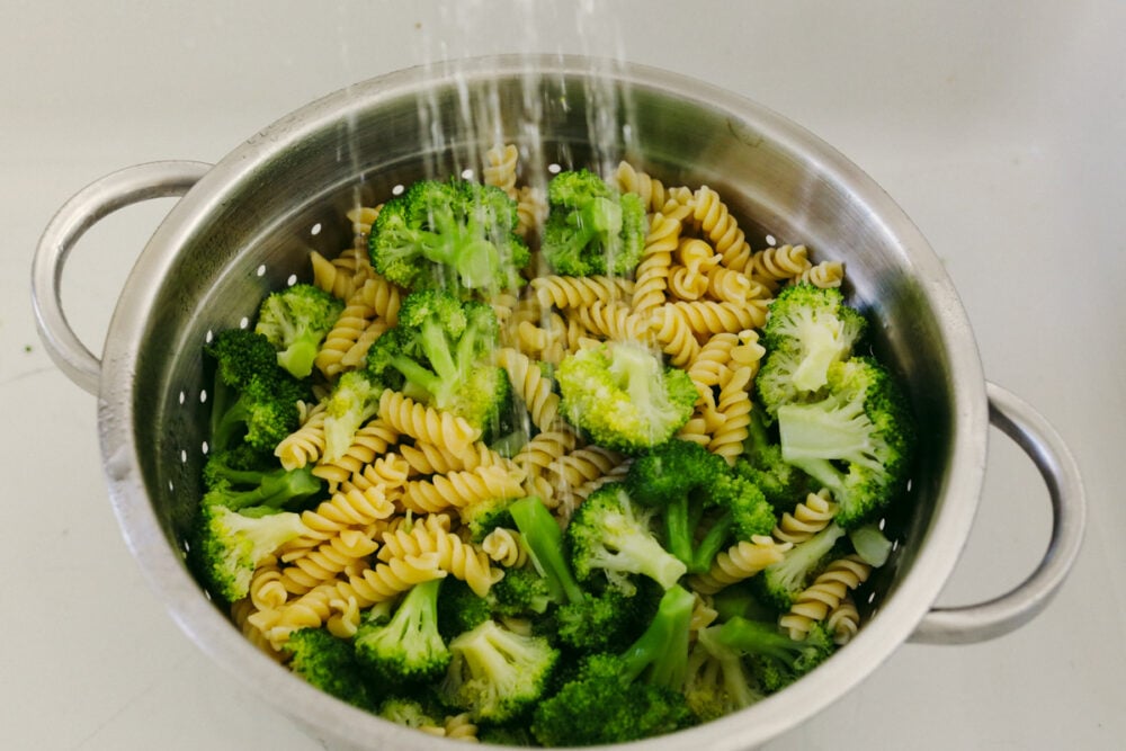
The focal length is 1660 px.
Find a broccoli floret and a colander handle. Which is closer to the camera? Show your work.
Broccoli floret: at (852, 438), depth ≈ 47.9 cm
Colander handle: at (1059, 543), depth ≈ 43.4 cm
Depths: 43.4 < 47.9
Closer to the camera: colander handle
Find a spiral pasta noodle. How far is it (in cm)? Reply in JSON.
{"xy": [462, 489], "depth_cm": 47.7}
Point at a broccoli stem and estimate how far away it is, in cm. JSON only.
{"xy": [546, 548], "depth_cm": 47.2}
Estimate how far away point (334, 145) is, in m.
0.500
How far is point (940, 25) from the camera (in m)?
0.632
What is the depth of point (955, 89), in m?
0.647
